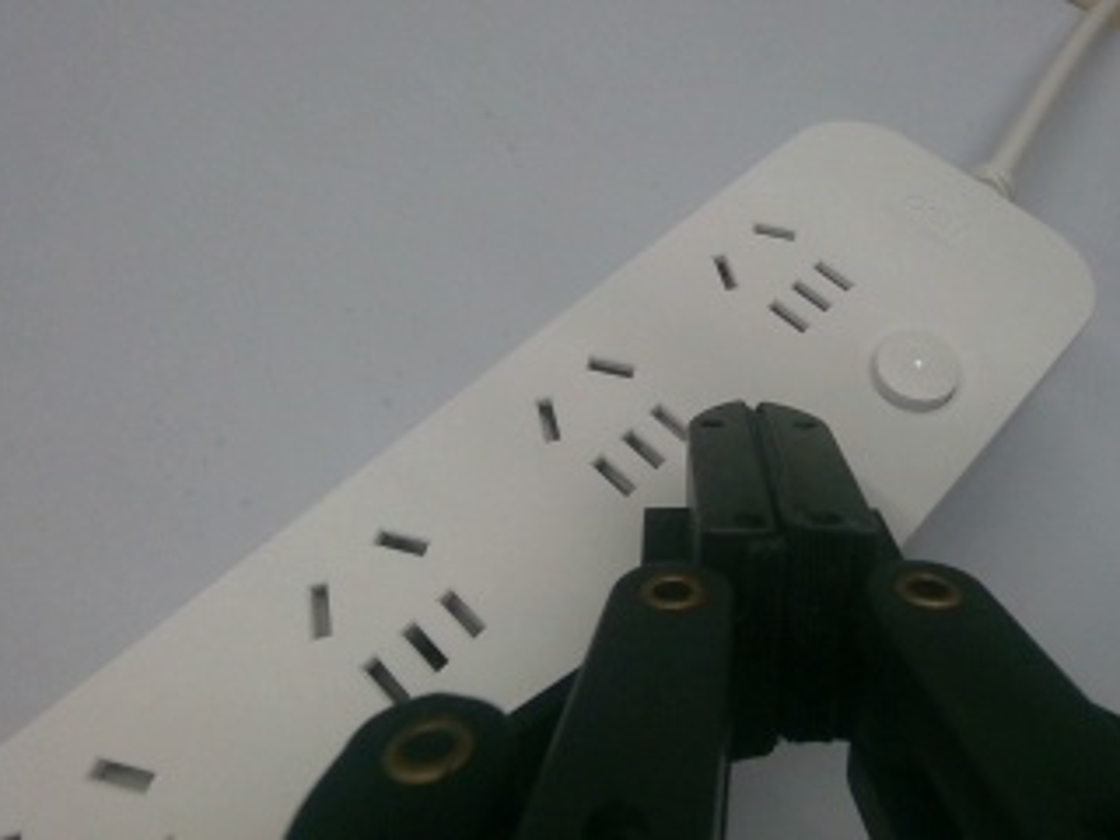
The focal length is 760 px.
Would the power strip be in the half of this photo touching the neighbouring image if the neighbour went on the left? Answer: No
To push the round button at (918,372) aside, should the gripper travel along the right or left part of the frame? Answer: Right
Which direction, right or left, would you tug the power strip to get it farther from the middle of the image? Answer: Right
